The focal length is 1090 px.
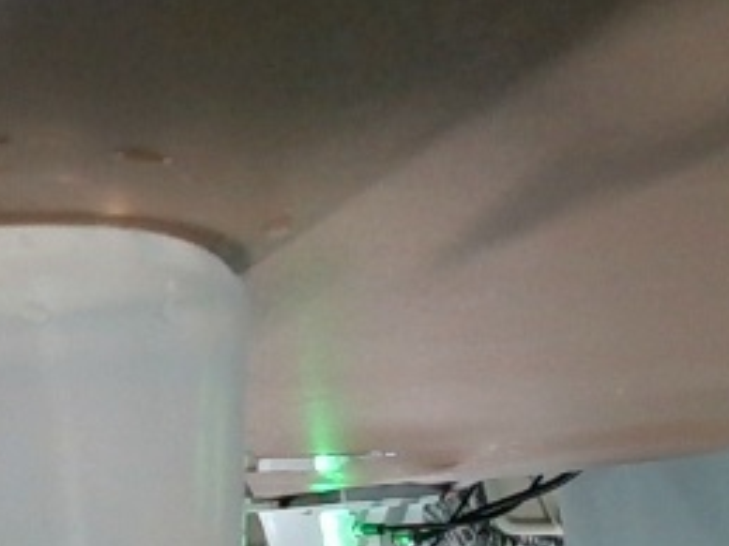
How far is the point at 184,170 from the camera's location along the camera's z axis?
0.120 meters

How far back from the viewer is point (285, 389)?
1.033 ft

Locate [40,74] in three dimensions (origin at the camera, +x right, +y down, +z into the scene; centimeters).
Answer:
(-2.7, -1.7, 9.1)

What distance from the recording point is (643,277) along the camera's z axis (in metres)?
0.211

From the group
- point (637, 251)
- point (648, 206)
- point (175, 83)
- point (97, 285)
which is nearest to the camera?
point (175, 83)

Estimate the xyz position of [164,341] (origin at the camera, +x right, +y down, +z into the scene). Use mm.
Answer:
(-25, 9, 135)

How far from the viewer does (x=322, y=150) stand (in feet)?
0.393

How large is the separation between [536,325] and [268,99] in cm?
15.9

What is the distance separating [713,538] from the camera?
1857mm

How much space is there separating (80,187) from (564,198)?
6.5 centimetres

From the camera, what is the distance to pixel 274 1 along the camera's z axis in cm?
8.5

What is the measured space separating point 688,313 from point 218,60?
194 mm

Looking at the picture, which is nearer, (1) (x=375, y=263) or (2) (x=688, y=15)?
(2) (x=688, y=15)

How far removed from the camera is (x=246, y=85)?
100 millimetres

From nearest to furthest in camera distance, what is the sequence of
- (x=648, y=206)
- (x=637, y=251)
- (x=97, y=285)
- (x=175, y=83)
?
(x=175, y=83) → (x=97, y=285) → (x=648, y=206) → (x=637, y=251)

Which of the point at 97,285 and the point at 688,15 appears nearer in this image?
the point at 688,15

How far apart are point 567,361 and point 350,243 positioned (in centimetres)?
17.6

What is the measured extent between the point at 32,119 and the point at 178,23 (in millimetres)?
22

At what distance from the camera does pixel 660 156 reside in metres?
0.138

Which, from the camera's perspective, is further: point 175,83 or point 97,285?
point 97,285

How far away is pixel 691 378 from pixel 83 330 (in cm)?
32.5

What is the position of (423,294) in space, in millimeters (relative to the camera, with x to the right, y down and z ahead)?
(10, 4, 204)

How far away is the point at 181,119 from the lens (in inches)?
4.15
